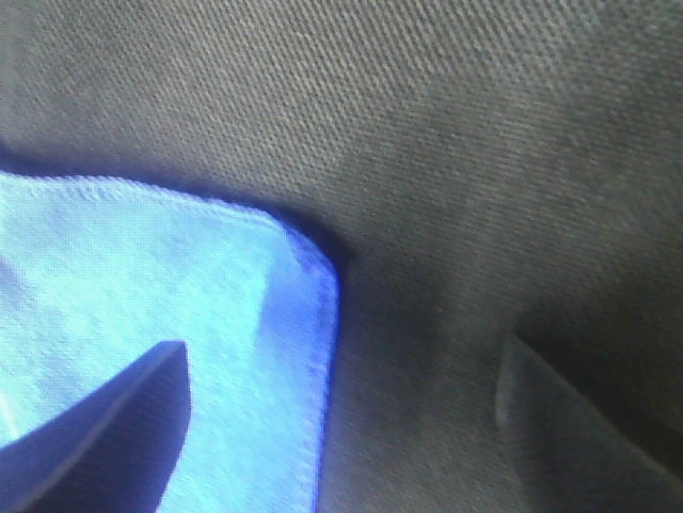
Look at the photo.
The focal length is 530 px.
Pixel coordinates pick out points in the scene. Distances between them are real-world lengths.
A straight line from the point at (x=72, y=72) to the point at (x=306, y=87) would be 7.2 cm long.
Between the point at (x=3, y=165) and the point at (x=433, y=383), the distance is 14.2 cm.
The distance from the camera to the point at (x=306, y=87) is 12.7 cm.
